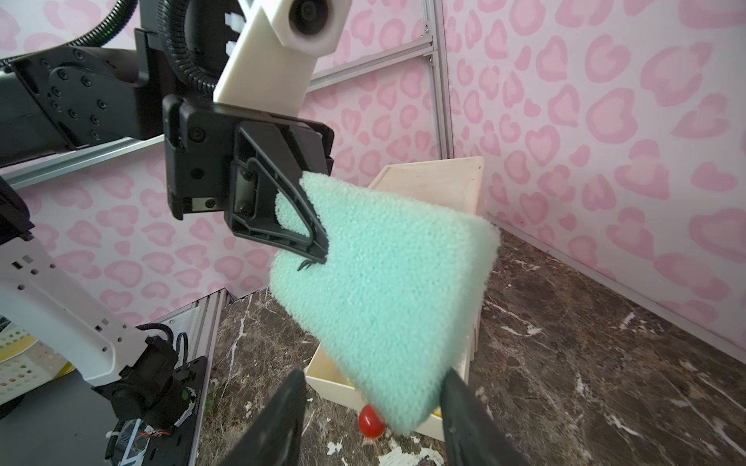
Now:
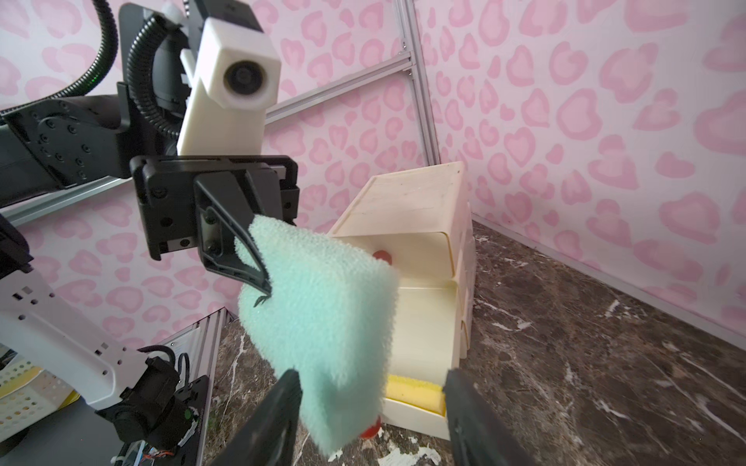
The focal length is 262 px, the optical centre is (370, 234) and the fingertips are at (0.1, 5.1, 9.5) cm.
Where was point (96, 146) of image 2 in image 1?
[112, 101]
